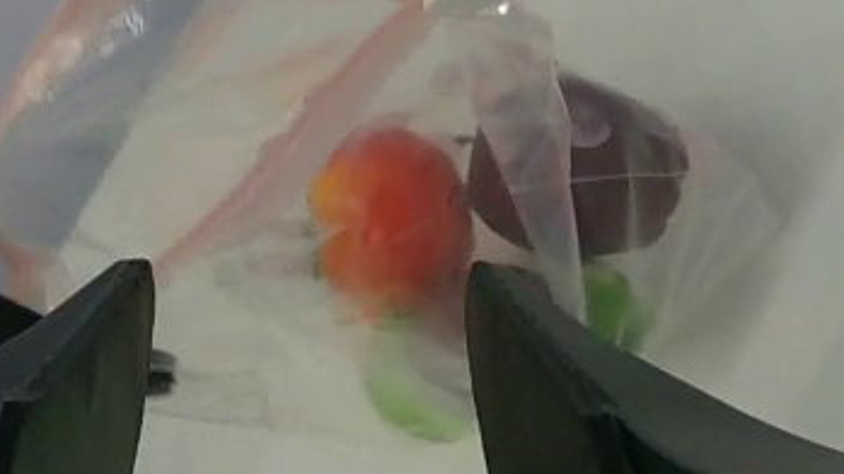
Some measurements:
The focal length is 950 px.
<question>So how far away from us is the food near (622, 175) in this picture? A rough figure will do.</question>
<answer>0.37 m</answer>
<question>With respect to the gripper, is the food near (622, 175) located on the left or on the right?</question>
<answer>Right</answer>
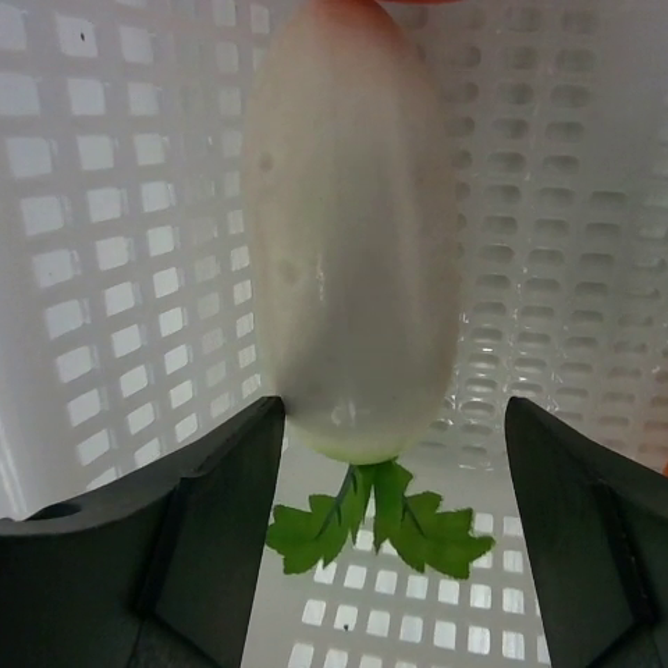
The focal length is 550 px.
<question>So how far away from us is the smooth white radish in this picture? A rough figure will do.</question>
<answer>0.13 m</answer>
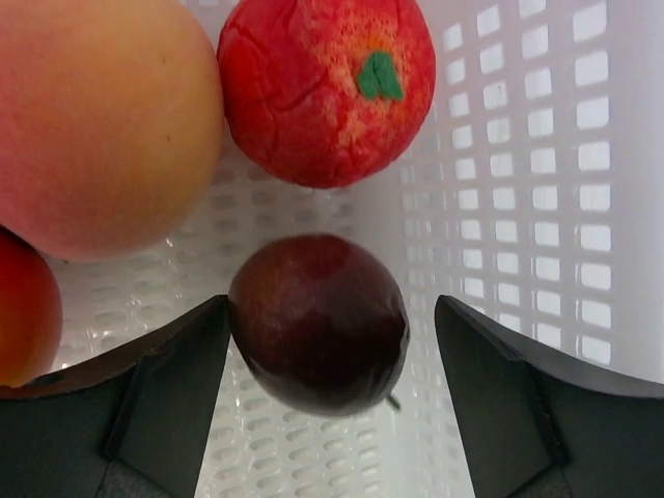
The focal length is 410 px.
<question>So how far away from us is the dark red apple near (322, 332) in this picture? A rough figure will do.</question>
<answer>0.11 m</answer>
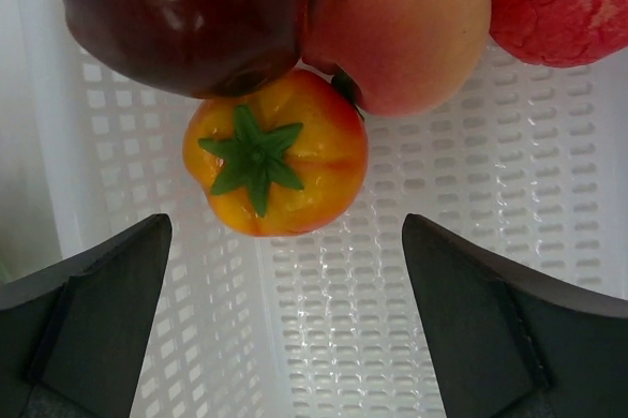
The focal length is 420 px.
<question>So how far away from us is the orange-yellow tomato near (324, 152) in this picture? A rough figure will do.</question>
<answer>0.16 m</answer>
